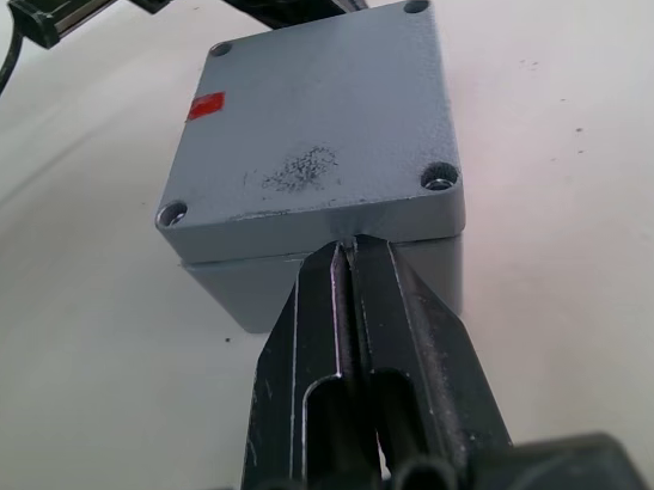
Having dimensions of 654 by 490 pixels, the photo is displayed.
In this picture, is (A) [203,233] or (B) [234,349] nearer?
(A) [203,233]

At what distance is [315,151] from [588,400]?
89 millimetres

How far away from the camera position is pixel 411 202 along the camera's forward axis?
0.091 meters

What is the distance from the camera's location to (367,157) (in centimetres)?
10.0

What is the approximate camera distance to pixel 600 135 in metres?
0.163

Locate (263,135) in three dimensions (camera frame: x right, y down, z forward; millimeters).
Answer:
(-15, -26, 113)

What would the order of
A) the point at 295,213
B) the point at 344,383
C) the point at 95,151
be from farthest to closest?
the point at 95,151 > the point at 295,213 > the point at 344,383

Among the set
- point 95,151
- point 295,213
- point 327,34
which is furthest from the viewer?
point 95,151

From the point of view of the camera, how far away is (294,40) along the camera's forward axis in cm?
13.1

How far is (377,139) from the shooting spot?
0.336 ft

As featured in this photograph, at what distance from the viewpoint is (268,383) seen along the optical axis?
67 millimetres

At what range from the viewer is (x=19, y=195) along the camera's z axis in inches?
8.13

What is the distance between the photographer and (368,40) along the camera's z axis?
4.91 inches

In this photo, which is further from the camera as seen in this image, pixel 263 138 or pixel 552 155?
pixel 552 155

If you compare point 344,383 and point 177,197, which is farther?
point 177,197

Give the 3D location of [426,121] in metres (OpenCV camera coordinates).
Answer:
(0.022, -0.027, 0.102)

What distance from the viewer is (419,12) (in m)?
0.128

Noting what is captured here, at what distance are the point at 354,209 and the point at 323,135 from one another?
2.3 centimetres

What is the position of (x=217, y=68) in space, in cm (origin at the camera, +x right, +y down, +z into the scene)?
(-3.2, -5.1, 13.3)

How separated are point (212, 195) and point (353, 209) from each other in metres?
0.033

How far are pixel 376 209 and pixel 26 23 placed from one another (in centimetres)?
9.3

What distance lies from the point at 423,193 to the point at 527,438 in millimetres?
66

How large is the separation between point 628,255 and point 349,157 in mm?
91
